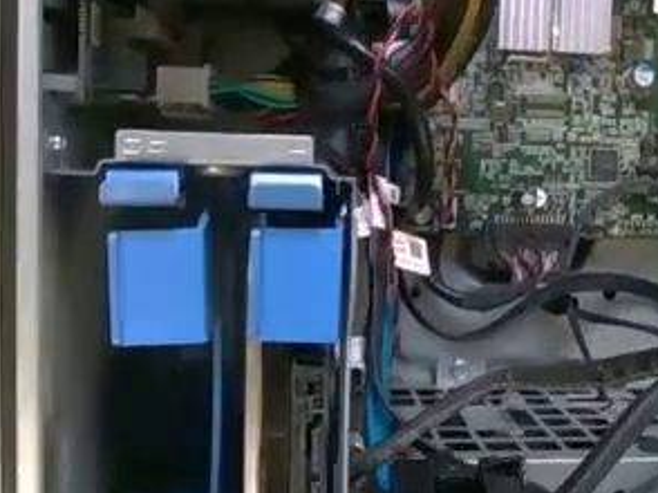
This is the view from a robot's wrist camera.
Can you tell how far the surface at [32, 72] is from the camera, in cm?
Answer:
About 19 cm from the camera.
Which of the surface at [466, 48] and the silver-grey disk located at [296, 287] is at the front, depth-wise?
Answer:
The silver-grey disk located at [296, 287].
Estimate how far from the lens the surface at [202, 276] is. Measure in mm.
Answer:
It's 204 mm away.
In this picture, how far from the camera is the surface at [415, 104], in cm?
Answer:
Estimated at 26 cm.
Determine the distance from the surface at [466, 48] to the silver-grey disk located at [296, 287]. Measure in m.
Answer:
Estimated: 0.11 m.
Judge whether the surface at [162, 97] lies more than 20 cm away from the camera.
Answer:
Yes.
